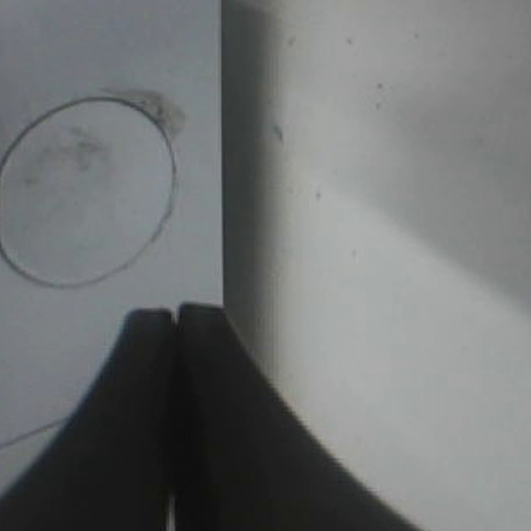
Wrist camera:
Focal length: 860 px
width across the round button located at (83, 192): 3.6 cm
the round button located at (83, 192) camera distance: 15.3 cm
